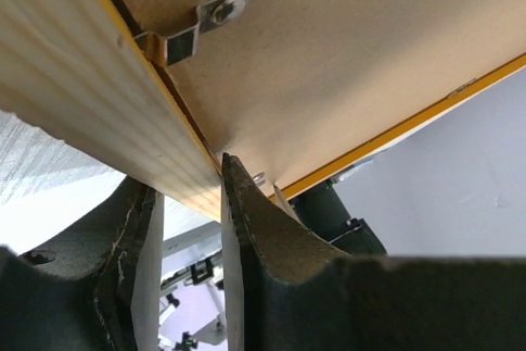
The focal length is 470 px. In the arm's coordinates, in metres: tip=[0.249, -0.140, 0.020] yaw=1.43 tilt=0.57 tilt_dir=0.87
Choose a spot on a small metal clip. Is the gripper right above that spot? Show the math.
Small metal clip: at (197, 27)
Going straight down, the gripper lands at: (188, 158)
Error right in the image ≈ 0.004 m
Error up in the image ≈ 0.074 m
Image right, in the arm's axes = (cos(yaw), sin(yaw)) = (cos(1.43), sin(1.43)) = (0.140, 0.990)
Image up, in the arm's axes = (-sin(yaw), cos(yaw)) = (-0.990, 0.140)
Move = error right × image right + error up × image up = 0.004 × (0.140, 0.990) + 0.074 × (-0.990, 0.140) = (-0.073, 0.014) m
New position = tip + move = (0.249, -0.140) + (-0.073, 0.014) = (0.176, -0.126) m
Distance to move = √((-0.073)² + 0.014²) = 0.074 m
Lined up (within 0.02 m)? 0.074 ≥ 0.02, so no
